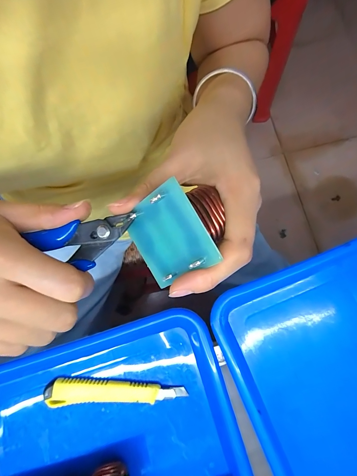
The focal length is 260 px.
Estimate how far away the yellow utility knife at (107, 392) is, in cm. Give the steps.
Opposite edges: (43, 392), (187, 392)
Real span parallel to the image plane ≈ 14.1 cm
Apparent span = 187 - 43 = 144 px
Depth = focal length * real span / apparent span = 260 * 14.1 / 144 = 25.5 cm
